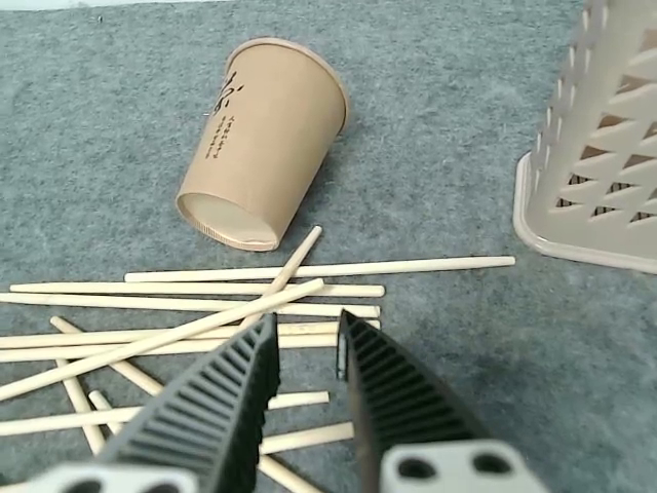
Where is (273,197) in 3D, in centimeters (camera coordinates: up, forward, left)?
(2.3, 20.4, 2.4)

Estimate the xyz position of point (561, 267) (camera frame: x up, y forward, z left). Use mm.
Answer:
(-8, 210, -105)

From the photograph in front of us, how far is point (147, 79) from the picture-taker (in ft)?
1.070

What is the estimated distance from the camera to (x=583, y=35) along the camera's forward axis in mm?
157

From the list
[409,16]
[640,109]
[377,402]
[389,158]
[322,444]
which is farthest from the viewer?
[409,16]

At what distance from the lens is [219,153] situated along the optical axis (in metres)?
0.202

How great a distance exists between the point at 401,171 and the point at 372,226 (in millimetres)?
40

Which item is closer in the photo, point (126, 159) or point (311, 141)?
point (311, 141)

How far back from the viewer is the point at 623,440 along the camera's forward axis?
172mm

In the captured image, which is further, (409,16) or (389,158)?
(409,16)

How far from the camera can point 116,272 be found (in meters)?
0.237

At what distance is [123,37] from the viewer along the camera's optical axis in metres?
0.356

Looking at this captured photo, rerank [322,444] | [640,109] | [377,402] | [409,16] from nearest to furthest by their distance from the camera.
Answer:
[377,402], [640,109], [322,444], [409,16]

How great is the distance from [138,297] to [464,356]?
15.3cm

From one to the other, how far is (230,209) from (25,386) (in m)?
0.118

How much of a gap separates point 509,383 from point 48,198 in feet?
0.864

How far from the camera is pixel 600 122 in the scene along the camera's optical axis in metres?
0.153

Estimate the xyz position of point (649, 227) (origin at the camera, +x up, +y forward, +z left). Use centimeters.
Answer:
(0.9, 18.6, -12.9)

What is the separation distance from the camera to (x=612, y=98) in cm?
14.2

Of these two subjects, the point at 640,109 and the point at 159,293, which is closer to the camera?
the point at 640,109

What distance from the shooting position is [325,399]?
19.0 cm

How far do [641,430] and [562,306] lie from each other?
0.054 m

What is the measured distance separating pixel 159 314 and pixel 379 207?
12.0 cm
